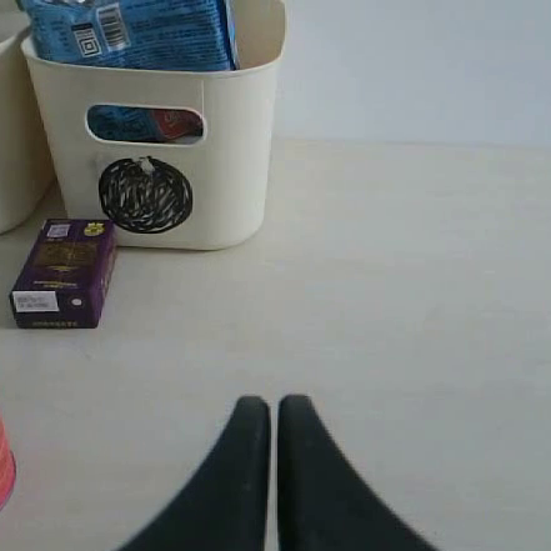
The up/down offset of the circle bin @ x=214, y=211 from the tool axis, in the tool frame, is 0.043 m down.
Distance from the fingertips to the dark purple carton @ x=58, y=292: 0.297 m.
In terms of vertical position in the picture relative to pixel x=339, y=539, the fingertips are further up.
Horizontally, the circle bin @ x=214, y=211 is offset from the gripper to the left.
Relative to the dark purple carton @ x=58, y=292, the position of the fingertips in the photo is lower.
